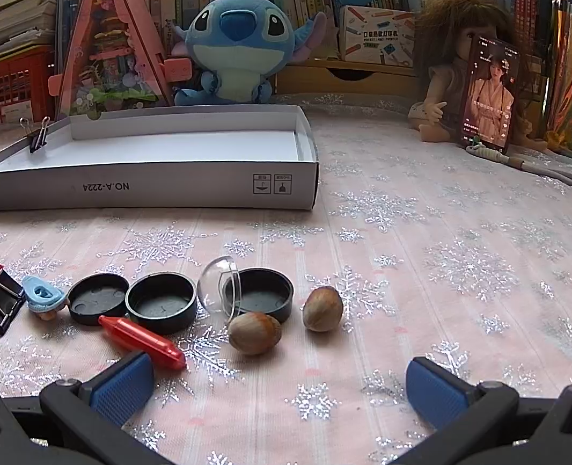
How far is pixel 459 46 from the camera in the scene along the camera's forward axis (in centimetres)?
50.0

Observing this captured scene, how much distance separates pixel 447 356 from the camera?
0.163 metres

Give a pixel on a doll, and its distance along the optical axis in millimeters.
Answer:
[454,66], 524 millimeters

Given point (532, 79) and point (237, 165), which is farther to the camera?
point (532, 79)

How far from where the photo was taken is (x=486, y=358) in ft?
0.527

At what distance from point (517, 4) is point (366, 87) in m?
0.370

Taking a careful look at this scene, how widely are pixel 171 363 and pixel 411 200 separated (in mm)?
238

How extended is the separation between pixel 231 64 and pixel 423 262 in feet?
1.298

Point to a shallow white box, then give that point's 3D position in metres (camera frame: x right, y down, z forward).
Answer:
(137, 188), at (-0.107, -0.033, 0.273)

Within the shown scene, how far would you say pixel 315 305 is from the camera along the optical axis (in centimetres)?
17.4

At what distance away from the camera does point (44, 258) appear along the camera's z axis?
0.714 ft

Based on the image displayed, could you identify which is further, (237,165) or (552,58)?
(552,58)

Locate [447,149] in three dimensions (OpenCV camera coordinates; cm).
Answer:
(19.7, -10.4, 45.7)

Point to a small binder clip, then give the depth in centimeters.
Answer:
(38, 135), 38.2 centimeters

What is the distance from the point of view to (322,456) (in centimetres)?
12.0

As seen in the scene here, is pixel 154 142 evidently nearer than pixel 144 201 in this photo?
No

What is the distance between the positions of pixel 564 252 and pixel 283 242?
214mm

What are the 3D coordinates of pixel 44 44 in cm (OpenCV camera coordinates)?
(-40.5, -32.8, 53.4)

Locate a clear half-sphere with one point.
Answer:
(220,285)

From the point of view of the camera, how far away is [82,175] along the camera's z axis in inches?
10.47

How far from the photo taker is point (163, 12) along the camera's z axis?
580mm
